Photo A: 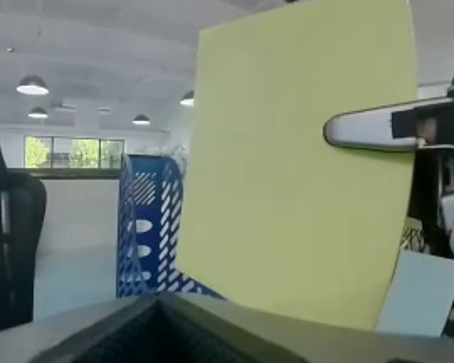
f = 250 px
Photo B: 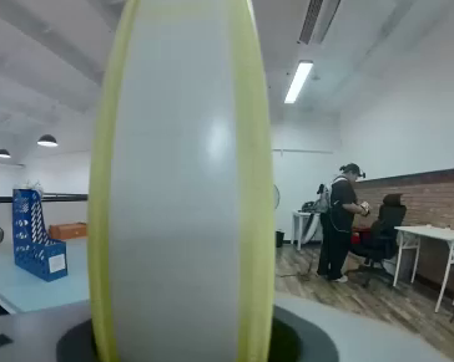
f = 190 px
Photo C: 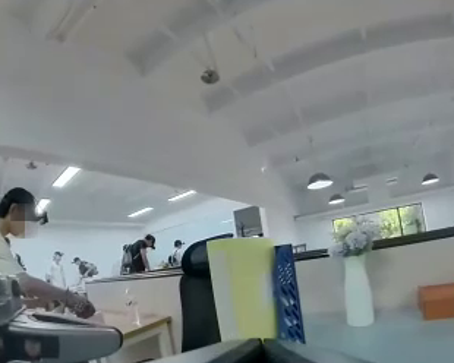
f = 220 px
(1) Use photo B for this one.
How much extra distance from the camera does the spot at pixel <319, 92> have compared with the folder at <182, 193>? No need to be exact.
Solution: 3611 millimetres
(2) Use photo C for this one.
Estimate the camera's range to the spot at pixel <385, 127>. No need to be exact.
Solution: 4074 millimetres
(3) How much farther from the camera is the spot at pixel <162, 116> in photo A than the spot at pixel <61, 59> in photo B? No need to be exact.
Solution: 4010 millimetres
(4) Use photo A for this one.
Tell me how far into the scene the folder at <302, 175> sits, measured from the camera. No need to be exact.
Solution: 219 millimetres
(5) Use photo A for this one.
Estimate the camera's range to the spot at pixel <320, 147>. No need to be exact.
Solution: 215 millimetres
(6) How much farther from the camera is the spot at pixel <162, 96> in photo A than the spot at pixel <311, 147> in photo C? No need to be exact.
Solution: 1064 millimetres
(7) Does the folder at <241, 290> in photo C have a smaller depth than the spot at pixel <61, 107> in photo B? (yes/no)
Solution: Yes
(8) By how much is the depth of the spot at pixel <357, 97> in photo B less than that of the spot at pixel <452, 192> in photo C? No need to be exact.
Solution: 1068 millimetres
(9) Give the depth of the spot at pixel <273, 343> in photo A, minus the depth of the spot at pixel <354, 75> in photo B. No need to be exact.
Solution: -2826 millimetres
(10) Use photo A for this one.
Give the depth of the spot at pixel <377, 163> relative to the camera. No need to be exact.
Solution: 191 millimetres
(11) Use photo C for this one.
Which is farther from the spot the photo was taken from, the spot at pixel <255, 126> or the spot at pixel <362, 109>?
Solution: The spot at pixel <255, 126>
